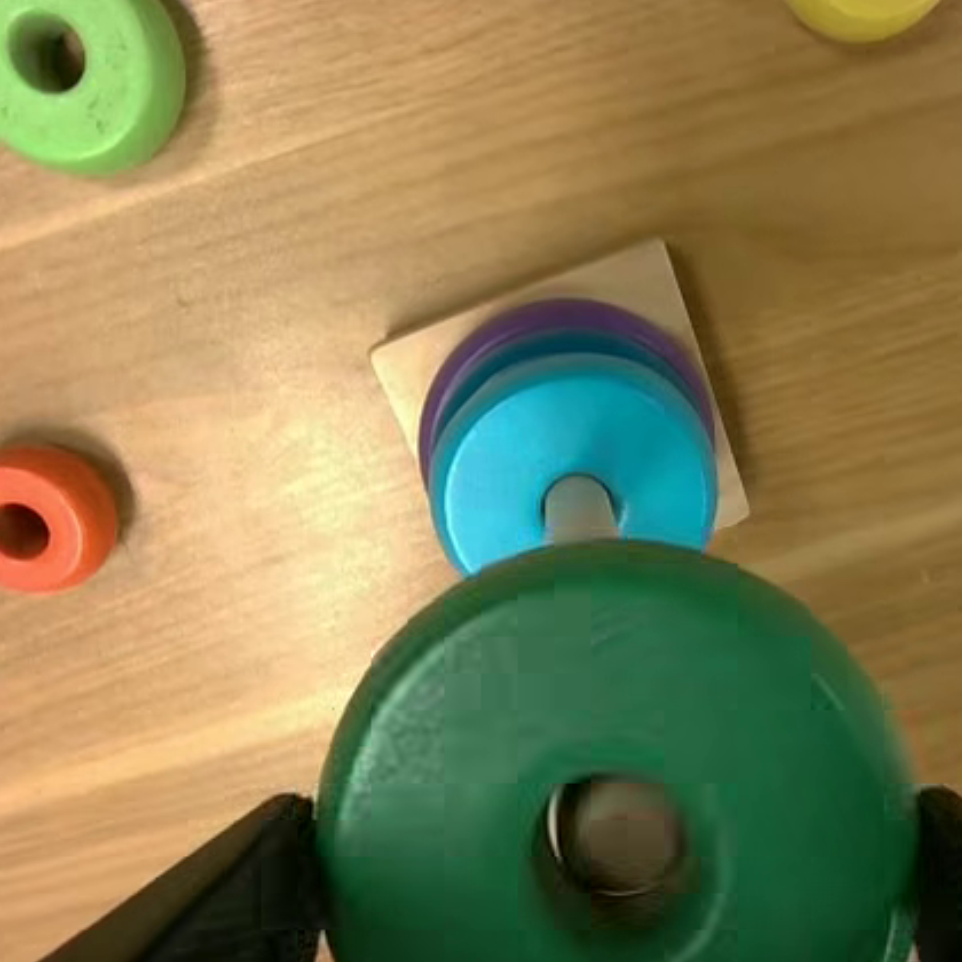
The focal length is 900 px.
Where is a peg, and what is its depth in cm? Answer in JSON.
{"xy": [576, 511], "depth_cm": 17.9}
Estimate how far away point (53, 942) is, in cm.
32.5
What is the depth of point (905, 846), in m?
0.082
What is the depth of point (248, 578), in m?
0.280
